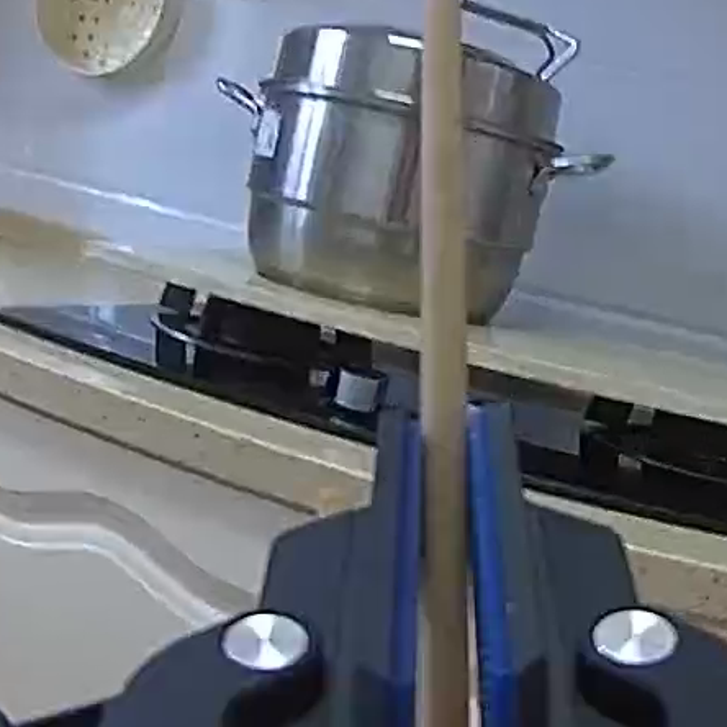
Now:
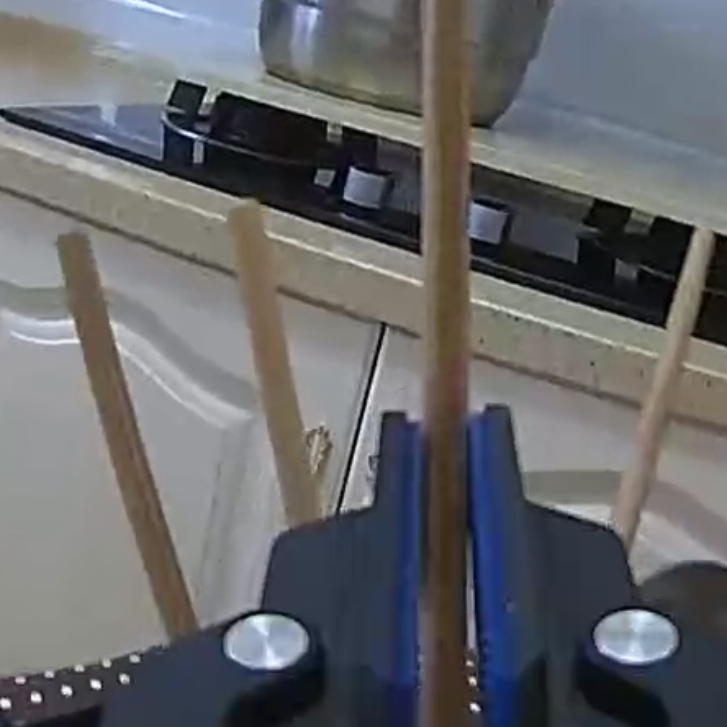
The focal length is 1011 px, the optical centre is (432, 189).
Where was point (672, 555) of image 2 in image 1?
out of view
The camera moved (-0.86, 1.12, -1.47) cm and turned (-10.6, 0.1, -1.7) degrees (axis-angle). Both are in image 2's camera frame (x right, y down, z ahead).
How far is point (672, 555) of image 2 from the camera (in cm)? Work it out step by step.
Same point in image 1: out of view, so can't triangulate
Depth: about 63.7 cm
